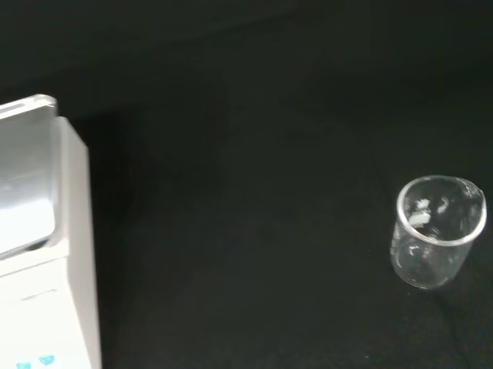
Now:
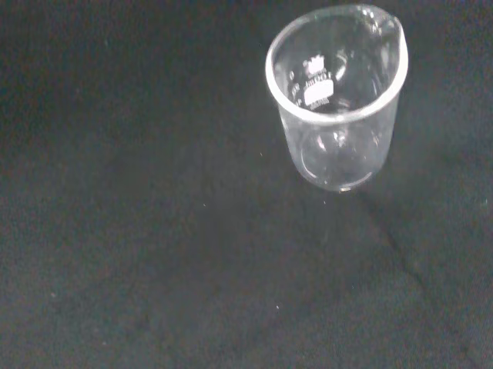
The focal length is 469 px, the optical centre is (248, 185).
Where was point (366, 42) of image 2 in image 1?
[462, 198]
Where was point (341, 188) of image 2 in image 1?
[421, 286]
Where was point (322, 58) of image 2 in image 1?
[427, 200]
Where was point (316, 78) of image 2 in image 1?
[420, 211]
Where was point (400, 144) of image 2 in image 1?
[467, 266]
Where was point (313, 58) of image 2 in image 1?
[422, 199]
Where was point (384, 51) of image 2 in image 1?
[473, 208]
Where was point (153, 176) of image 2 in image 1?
[289, 246]
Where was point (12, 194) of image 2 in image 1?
[189, 235]
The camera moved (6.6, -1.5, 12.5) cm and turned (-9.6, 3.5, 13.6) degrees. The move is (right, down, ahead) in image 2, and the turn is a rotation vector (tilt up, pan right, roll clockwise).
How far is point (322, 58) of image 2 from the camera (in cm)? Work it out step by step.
Same point in image 1: (427, 200)
Lens distortion: small
Without the rotation = (427, 200) rotated by (9.6, -3.5, -13.6) degrees = (387, 83)
Shift in x = 387 − 322 = 65 px
Pixels from centre = 387 − 248 = 139 px
Depth = (focal length × move right − pixels from centre × move ahead) / shift = (469 × 6.6 − 139 × 12.5) / 65 = (3095.4 − 1737.5) / 65 = 1357.9 / 65 = 20.9 cm
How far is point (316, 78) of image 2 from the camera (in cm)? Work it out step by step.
Same point in image 1: (420, 211)
Lens distortion: small
Without the rotation = (420, 211) rotated by (9.6, -3.5, -13.6) degrees = (382, 96)
Shift in x = 382 − 316 = 66 px
Pixels from centre = 382 − 248 = 134 px
Depth = (focal length × move right − pixels from centre × move ahead) / shift = (469 × 6.6 − 134 × 12.5) / 66 = (3095.4 − 1675) / 66 = 1420.4 / 66 = 21.5 cm
